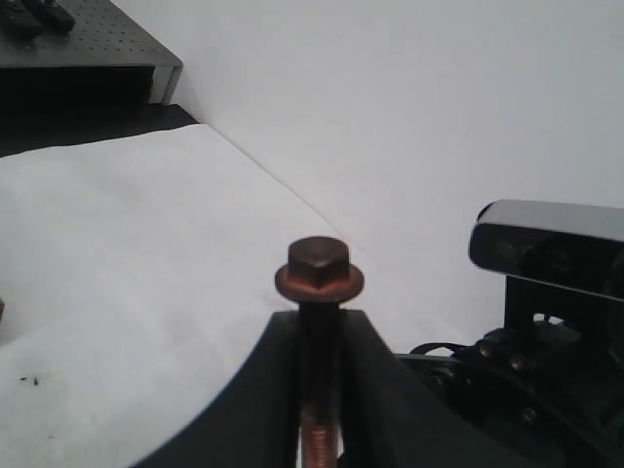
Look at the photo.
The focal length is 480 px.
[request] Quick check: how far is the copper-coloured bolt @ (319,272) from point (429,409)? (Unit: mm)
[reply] 41 millimetres
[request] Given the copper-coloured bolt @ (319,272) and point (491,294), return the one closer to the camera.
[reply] the copper-coloured bolt @ (319,272)
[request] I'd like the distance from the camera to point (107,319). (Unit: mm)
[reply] 468 millimetres
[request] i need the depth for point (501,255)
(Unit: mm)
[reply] 192 millimetres
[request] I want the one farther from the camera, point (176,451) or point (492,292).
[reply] point (492,292)
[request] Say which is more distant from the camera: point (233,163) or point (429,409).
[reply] point (233,163)
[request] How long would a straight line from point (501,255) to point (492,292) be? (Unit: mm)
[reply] 528 millimetres
